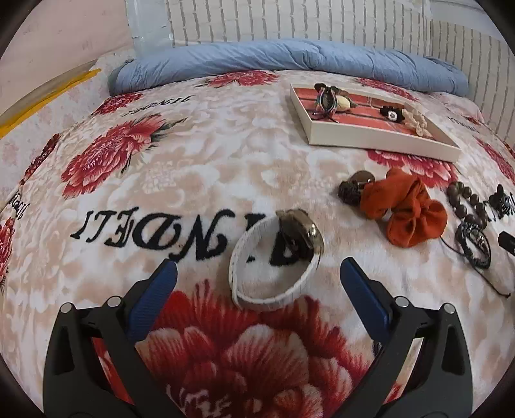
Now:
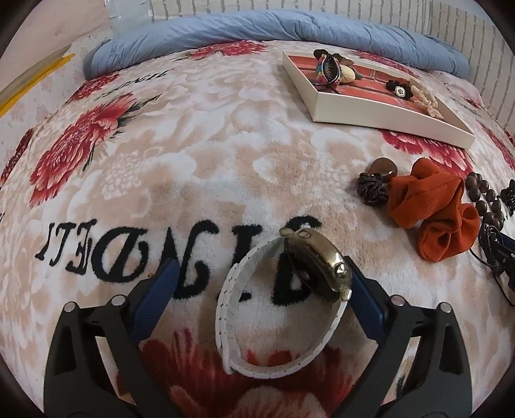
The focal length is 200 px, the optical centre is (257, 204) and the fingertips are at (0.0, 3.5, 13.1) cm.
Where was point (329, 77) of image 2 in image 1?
[326, 107]
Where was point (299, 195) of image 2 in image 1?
[293, 196]
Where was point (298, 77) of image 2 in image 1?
[300, 108]
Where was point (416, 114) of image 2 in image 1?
[400, 135]
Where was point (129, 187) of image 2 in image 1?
[166, 186]
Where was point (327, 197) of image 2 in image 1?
[314, 198]
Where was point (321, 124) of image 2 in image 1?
[315, 146]
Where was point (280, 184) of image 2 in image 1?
[280, 188]
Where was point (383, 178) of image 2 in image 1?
[361, 185]
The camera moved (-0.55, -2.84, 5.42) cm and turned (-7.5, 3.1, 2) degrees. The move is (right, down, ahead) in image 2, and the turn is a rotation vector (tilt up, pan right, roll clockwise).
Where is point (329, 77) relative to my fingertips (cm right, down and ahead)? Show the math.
Match in image 1: (326, 107)
Lens distortion: too large to triangulate
Depth by eye: about 22.4 cm
Right of the camera: about 10.2 cm
Down from the camera: about -17.9 cm
Offset = (right, down, depth) - fingertips = (10.2, -17.9, 22.4) - (0.0, 3.5, 13.1) = (10.2, -21.4, 9.3) cm
If I closed now, would that point be between the fingertips? no
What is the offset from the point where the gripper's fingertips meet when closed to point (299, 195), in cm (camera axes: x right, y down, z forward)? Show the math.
Match in image 1: (293, 196)
Lens distortion: small
Corrected for the turn = (293, 196) rotated by (7.5, -3.1, -2) degrees = (282, 169)
Parallax in y = 169 - 195 = -26 px
Pixels from centre = 169 - 204 = -35 px
Depth = (focal length * move down - pixels from centre * move ahead) / parallax = (200 * (-2.84) - (-35) * 5.42) / (-26) = (-568 - (-189.7)) / (-26) = -378.3 / (-26) = 14.6 cm
Right of the camera = (x - centre x) * depth / focal length = (299 - 257) * 14.6 / 200 = 3.1 cm
Down from the camera = (y - centre y) * depth / focal length = (195 - 204) * 14.6 / 200 = -0.7 cm
Offset = (right, down, depth) - fingertips = (3.1, -0.7, 14.6) - (0.0, 3.5, 13.1) = (3.1, -4.2, 1.5) cm
If I closed now, would that point be between the fingertips? no
